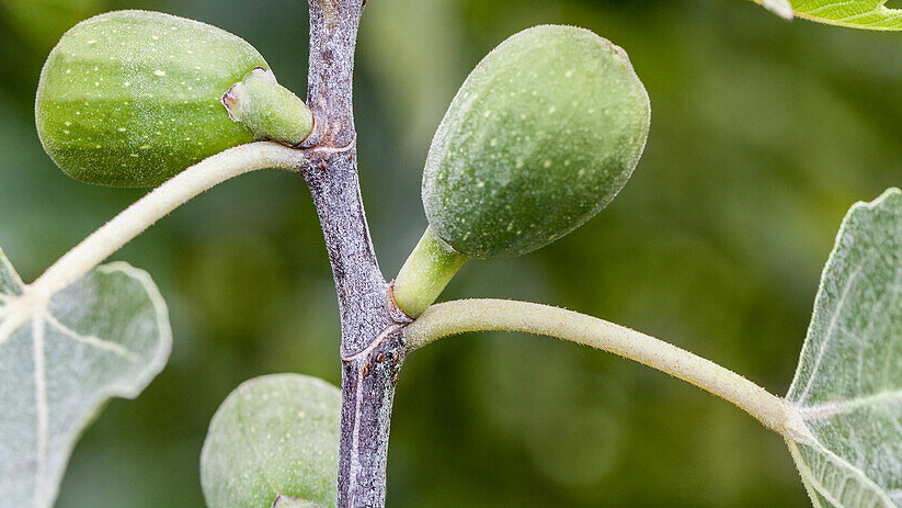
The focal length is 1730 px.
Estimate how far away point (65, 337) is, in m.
0.315
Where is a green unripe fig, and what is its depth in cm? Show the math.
Pixel: (147, 98)
Opposite edges: (34, 108), (294, 96)
Size in pixels = sqrt((294 - 34)^2 + (108 - 96)^2) = 260 px
Real size: about 4.7 cm
Distance from the camera = focal length * real size / size in pixels = 1730 * 4.7 / 260 = 31.3 cm
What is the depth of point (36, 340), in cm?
31.6
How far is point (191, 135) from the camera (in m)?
0.311
